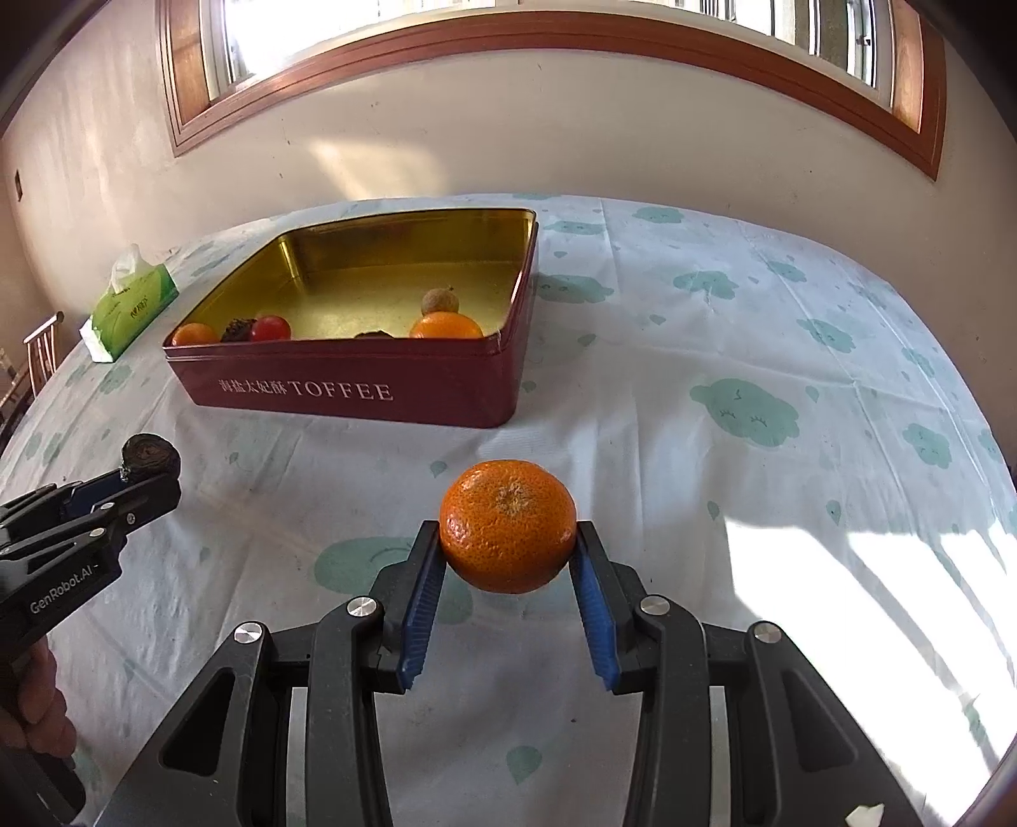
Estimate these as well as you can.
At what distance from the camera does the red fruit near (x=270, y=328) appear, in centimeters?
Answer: 21.9 cm
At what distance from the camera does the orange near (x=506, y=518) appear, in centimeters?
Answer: 10.1 cm
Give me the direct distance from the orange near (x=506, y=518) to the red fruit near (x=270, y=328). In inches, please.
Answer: 8.5 in
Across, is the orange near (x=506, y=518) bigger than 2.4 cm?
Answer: yes
